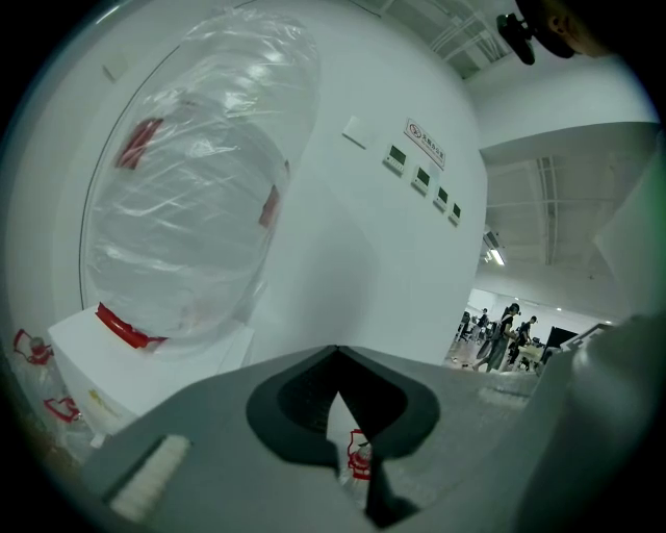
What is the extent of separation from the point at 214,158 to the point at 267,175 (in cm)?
6.3

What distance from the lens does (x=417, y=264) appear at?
20.53 inches

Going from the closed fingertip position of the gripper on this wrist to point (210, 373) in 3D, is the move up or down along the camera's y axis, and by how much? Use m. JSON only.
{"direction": "down", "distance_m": 0.084}

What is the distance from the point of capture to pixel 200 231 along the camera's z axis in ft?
0.38

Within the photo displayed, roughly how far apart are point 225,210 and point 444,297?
0.80 metres

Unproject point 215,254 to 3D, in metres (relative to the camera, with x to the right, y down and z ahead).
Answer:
(-0.119, -0.014, 0.136)

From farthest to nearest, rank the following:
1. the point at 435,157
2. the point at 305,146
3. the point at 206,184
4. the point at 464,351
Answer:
1. the point at 464,351
2. the point at 435,157
3. the point at 305,146
4. the point at 206,184

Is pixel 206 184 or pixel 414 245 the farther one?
pixel 414 245

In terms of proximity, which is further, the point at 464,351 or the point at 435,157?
the point at 464,351

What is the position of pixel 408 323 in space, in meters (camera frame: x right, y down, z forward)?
(0.279, 0.209, 0.543)

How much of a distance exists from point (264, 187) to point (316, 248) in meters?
0.23

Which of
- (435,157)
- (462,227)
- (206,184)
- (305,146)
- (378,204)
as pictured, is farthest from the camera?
(462,227)

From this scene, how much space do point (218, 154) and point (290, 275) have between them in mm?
296

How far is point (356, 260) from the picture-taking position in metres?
0.43

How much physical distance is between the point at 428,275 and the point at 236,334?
0.63 metres

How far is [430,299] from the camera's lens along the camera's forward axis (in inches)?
22.60

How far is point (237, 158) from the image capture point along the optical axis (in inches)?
4.59

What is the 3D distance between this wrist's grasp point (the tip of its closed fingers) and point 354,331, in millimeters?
380

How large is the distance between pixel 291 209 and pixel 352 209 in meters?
0.16

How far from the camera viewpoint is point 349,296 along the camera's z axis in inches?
17.18

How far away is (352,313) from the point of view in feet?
1.47

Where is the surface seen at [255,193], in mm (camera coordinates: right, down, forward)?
(-86, -82, 151)

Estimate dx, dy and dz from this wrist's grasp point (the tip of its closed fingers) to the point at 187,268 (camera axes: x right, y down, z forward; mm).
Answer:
(-143, -53, 4)

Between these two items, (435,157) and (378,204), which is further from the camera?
(435,157)

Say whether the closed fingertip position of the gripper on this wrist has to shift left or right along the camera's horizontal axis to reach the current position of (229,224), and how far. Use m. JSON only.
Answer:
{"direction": "left", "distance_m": 0.113}

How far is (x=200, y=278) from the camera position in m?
0.13

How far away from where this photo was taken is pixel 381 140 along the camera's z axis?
0.41m
